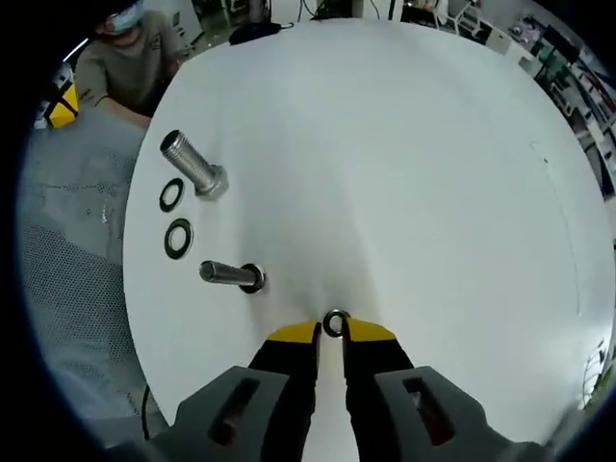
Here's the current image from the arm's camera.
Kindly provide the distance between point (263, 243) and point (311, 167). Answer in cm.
6.9 centimeters
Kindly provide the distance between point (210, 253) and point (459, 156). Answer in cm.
23.6 centimeters
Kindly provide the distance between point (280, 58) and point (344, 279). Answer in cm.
30.9 centimeters
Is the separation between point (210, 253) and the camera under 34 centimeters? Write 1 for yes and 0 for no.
1
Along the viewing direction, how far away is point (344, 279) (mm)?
131 millimeters
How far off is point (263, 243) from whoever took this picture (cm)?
14.0 centimeters
